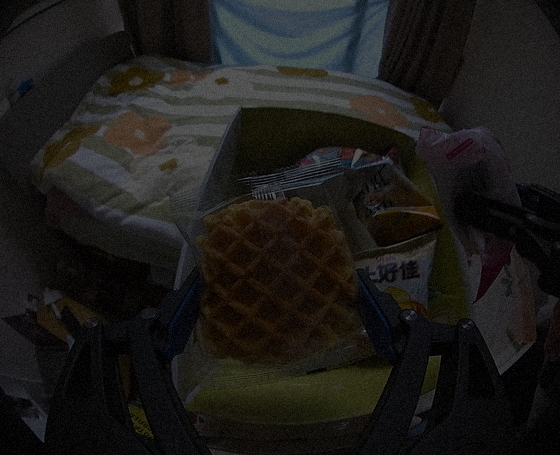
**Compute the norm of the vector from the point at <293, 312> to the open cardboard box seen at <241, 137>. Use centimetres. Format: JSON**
{"estimate_cm": 23.0}

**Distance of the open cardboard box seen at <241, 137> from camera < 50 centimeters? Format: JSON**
{"estimate": true}

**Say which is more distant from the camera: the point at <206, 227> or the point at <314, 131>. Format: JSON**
{"estimate": "point at <314, 131>"}

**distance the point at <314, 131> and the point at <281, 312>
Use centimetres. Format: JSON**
{"estimate_cm": 24.6}

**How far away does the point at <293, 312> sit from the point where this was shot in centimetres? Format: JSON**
{"estimate_cm": 9.5}

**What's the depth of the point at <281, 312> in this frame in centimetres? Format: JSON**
{"estimate_cm": 9.4}

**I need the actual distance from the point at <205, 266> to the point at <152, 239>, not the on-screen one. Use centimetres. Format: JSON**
{"estimate_cm": 50.1}

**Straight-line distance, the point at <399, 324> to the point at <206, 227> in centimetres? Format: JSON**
{"estimate_cm": 9.7}

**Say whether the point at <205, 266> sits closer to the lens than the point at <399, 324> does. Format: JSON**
{"estimate": false}

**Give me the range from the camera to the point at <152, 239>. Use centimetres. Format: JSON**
{"estimate_cm": 50.4}

